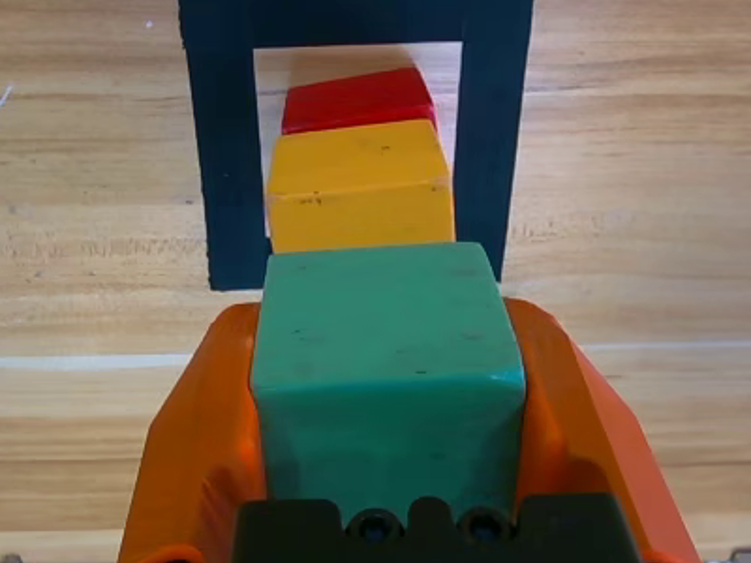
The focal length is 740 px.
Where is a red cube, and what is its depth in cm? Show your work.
Position in the image: (393, 94)
Endpoints: (286, 104), (429, 97)
Apparent size = sqrt((429 - 286)**2 + (104 - 97)**2) = 143 px
Physical size ~ 4.1 cm
Depth = focal length * physical size / apparent size = 740 * 4.1 / 143 = 21.2 cm
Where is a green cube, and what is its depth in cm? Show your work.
Position in the image: (387, 370)
Endpoints: (254, 392), (522, 374)
Apparent size = sqrt((522 - 254)**2 + (392 - 374)**2) = 269 px
Physical size ~ 3.9 cm
Depth = focal length * physical size / apparent size = 740 * 3.9 / 269 = 10.7 cm
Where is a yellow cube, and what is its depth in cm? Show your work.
Position in the image: (363, 186)
Endpoints: (269, 193), (448, 179)
Apparent size = sqrt((448 - 269)**2 + (193 - 179)**2) = 180 px
Physical size ~ 3.8 cm
Depth = focal length * physical size / apparent size = 740 * 3.8 / 180 = 15.6 cm
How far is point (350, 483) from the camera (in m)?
0.12
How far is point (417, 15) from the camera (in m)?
0.21
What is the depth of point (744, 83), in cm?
22.6
